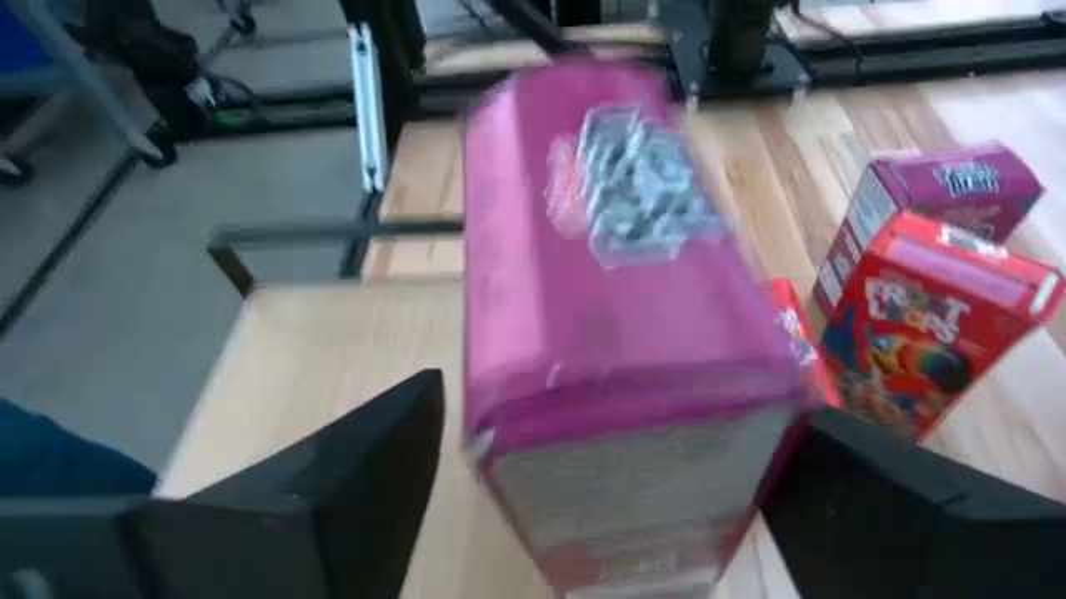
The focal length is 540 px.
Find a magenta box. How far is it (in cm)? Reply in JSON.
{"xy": [638, 400], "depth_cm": 5.8}
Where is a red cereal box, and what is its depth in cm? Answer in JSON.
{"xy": [945, 298], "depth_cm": 24.8}
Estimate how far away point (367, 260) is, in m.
0.46
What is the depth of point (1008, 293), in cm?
23.1
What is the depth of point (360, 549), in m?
0.07
